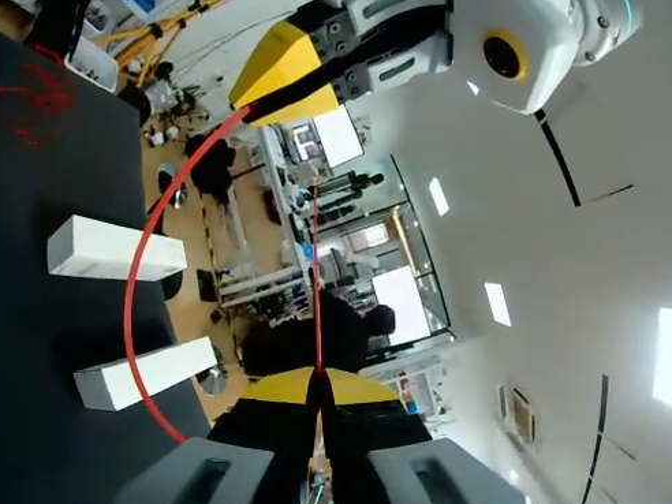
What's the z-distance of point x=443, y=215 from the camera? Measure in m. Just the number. 4.77
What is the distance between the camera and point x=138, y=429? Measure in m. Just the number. 0.36
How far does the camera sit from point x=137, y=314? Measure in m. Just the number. 0.48
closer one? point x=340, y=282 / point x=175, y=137 point x=175, y=137
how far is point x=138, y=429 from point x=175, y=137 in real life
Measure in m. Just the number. 2.41
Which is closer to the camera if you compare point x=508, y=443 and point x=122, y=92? point x=122, y=92
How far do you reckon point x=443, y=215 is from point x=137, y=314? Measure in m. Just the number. 4.92
